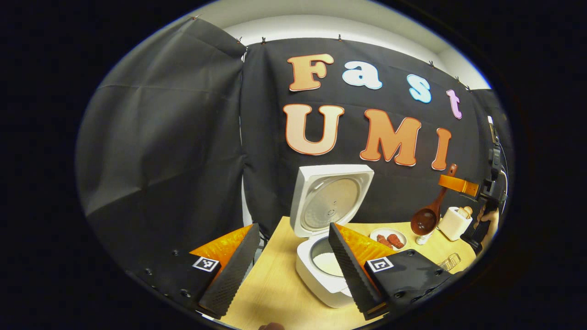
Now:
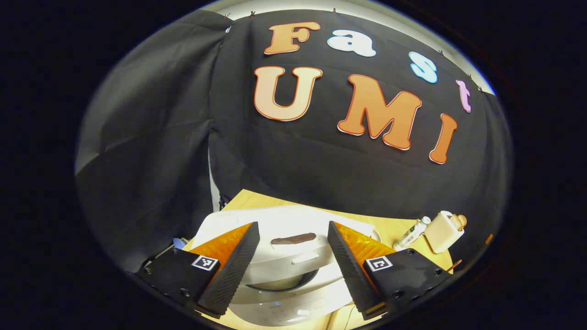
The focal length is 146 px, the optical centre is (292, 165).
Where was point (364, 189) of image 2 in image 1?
[385, 202]
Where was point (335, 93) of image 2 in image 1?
[354, 127]
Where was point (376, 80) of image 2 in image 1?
[385, 112]
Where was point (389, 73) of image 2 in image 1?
[394, 102]
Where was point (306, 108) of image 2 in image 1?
[333, 143]
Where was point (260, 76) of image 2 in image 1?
[289, 114]
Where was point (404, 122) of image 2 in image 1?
[409, 143]
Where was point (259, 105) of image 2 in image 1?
[291, 142]
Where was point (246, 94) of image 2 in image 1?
[274, 129]
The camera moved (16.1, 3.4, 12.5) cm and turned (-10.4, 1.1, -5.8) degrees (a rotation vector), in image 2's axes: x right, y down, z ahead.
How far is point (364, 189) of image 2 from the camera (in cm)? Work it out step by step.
In image 1: (385, 202)
Lens distortion: too large to triangulate
Depth ~ 62.2 cm
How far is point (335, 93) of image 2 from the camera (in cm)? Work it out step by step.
In image 1: (354, 127)
Lens distortion: too large to triangulate
Depth ~ 51.9 cm
